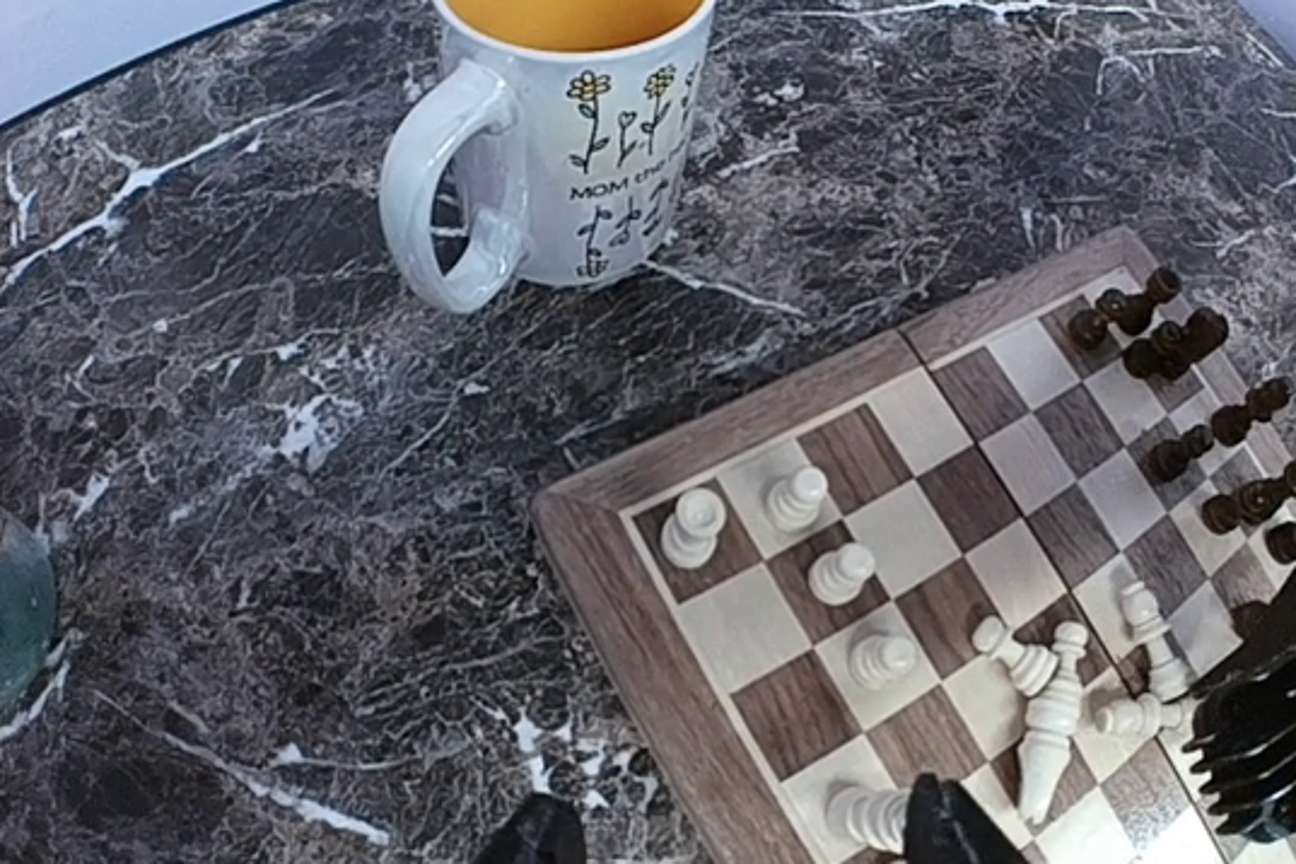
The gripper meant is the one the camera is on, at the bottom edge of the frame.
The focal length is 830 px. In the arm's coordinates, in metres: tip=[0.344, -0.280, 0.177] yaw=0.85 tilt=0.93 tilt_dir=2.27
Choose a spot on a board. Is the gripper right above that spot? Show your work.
Board: at (976, 442)
Where the gripper would land: (645, 808)
Error right in the picture ≈ 0.110 m
Error up in the picture ≈ 0.118 m
Picture right, in the arm's axes = (cos(yaw), sin(yaw)) = (cos(0.85), sin(0.85)) = (0.660, 0.751)
Picture up, in the arm's axes = (-sin(yaw), cos(yaw)) = (-0.751, 0.660)
Move = error right × picture right + error up × picture up = 0.110 × (0.660, 0.751) + 0.118 × (-0.751, 0.660) = (-0.016, 0.160) m
New position = tip + move = (0.344, -0.280) + (-0.016, 0.160) = (0.328, -0.120) m
Length of the move = √((-0.016)² + 0.160²) = 0.161 m
Lined up (within 0.02 m)? 0.161 ≥ 0.02, so no
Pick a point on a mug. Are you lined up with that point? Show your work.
Mug: at (573, 3)
Where the gripper would land: (645, 808)
Error right in the picture ≈ -0.041 m
Error up in the picture ≈ 0.249 m
Picture right, in the arm's axes = (cos(yaw), sin(yaw)) = (cos(0.85), sin(0.85)) = (0.660, 0.751)
Picture up, in the arm's axes = (-sin(yaw), cos(yaw)) = (-0.751, 0.660)
Move = error right × picture right + error up × picture up = -0.041 × (0.660, 0.751) + 0.249 × (-0.751, 0.660) = (-0.214, 0.134) m
New position = tip + move = (0.344, -0.280) + (-0.214, 0.134) = (0.130, -0.146) m
Length of the move = √((-0.214)² + 0.134²) = 0.252 m
Lined up (within 0.02 m)? 0.252 ≥ 0.02, so no
